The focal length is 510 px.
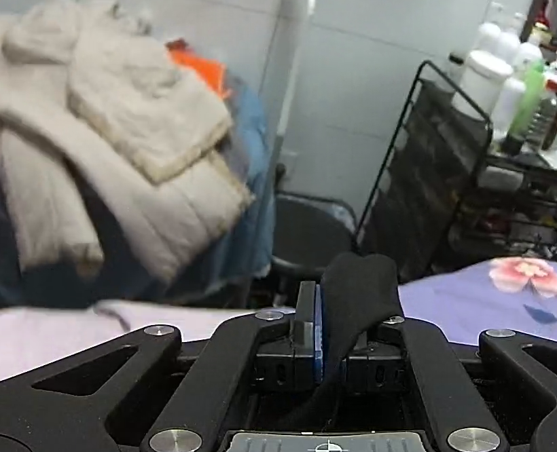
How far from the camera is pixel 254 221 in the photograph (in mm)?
1001

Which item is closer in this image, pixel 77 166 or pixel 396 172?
pixel 77 166

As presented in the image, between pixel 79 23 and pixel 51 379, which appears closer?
pixel 51 379

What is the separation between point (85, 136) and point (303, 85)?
82.1 centimetres

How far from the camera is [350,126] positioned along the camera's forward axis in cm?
151.9

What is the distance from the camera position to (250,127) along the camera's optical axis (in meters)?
1.056

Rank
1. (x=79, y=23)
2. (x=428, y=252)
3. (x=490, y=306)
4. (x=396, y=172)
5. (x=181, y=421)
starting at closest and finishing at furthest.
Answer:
(x=181, y=421), (x=490, y=306), (x=79, y=23), (x=428, y=252), (x=396, y=172)

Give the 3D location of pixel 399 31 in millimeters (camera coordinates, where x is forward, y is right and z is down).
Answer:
(1353, 344, -555)

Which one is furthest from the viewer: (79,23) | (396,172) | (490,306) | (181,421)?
(396,172)

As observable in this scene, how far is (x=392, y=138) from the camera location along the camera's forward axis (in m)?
1.517

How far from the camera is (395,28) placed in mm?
1347

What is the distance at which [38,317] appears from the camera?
58.8 cm

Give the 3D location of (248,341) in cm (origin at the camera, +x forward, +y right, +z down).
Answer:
(9.7, -0.6, 2.2)

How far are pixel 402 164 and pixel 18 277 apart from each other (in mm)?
1019

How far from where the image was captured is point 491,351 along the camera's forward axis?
3.50 inches

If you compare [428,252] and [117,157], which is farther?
[428,252]

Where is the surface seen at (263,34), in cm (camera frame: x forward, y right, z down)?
(136.5, -4.9, -53.6)

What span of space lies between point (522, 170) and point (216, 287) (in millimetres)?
703

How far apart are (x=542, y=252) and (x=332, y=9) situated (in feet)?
2.835

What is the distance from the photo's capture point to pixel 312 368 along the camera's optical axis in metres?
0.098

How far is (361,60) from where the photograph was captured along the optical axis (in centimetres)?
140.2

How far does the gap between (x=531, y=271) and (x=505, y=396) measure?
31.11 inches

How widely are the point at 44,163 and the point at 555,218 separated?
1.088 metres
